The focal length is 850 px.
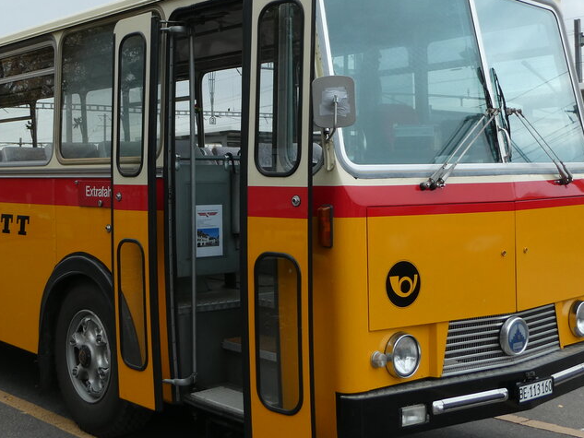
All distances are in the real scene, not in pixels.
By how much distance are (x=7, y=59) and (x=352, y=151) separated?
3.63 meters

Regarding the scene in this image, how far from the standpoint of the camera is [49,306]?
591cm

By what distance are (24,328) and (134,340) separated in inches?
62.9

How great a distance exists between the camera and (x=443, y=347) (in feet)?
14.2

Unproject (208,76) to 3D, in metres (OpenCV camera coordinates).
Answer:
(-0.57, -0.99, 5.86)

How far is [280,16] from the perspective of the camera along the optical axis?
4247 mm

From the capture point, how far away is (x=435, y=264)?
14.1 ft

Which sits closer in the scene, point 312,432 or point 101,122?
point 312,432

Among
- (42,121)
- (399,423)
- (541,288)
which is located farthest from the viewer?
(42,121)

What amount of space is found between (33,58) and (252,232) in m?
2.87

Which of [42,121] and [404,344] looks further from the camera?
[42,121]

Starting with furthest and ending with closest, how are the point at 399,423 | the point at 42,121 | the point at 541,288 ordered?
the point at 42,121 → the point at 541,288 → the point at 399,423

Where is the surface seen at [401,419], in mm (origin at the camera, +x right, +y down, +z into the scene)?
(496, 918, 4089)

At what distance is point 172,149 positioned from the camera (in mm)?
4890

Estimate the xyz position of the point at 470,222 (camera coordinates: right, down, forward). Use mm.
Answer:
(892, 14, 4452)

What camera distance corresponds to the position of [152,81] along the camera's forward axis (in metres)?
4.86

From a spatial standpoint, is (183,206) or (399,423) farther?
(183,206)

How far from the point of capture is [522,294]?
184 inches

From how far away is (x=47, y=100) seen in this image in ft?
20.0

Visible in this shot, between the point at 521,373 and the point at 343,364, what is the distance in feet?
3.29

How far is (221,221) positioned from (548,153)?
1.97 m

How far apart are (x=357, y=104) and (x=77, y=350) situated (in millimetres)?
2801

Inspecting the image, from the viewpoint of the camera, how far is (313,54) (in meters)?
4.09
